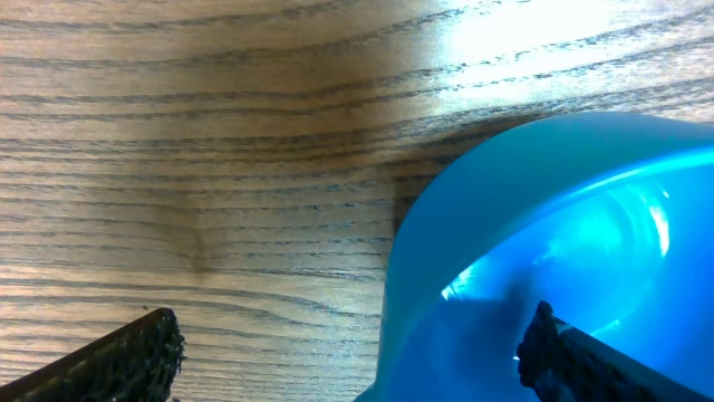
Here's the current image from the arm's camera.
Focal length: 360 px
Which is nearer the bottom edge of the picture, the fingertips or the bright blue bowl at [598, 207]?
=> the fingertips
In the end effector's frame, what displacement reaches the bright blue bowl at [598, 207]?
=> right 6.2 centimeters, up 3.1 centimeters and forward 1.1 centimeters
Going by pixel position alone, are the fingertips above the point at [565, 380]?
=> yes
